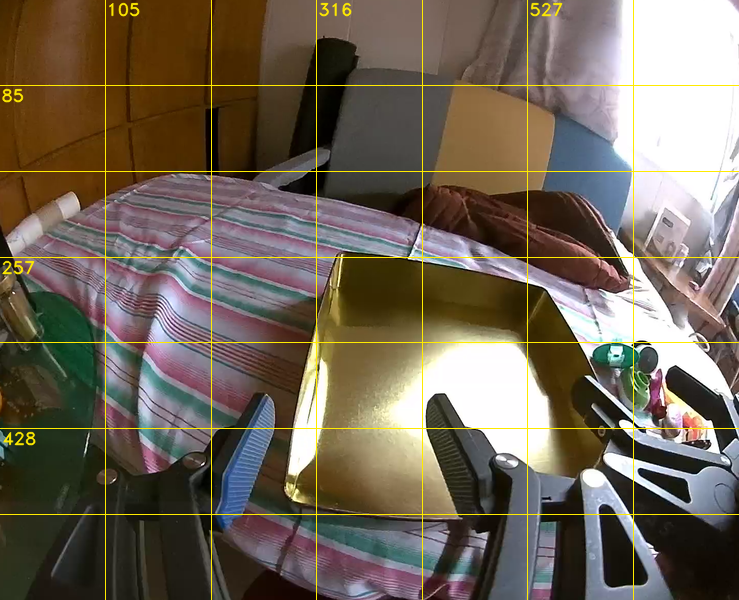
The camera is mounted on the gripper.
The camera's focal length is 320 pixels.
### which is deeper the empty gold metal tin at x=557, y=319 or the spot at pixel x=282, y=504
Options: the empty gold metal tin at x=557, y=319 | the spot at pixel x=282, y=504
the empty gold metal tin at x=557, y=319

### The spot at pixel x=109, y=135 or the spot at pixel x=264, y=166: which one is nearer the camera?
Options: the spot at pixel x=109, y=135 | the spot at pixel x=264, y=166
the spot at pixel x=109, y=135

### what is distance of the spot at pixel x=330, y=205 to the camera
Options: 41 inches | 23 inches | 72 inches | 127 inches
23 inches

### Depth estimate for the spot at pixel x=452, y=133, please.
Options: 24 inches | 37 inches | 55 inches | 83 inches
37 inches

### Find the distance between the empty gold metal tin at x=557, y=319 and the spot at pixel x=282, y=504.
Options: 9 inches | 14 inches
14 inches

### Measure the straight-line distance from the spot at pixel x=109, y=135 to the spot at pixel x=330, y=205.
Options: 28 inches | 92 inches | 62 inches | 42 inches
28 inches

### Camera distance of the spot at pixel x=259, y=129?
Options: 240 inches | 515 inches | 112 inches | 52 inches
52 inches

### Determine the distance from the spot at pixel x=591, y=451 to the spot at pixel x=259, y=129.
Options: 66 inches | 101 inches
66 inches

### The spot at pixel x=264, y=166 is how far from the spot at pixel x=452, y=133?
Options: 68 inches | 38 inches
38 inches

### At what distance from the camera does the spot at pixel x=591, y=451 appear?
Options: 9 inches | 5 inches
9 inches

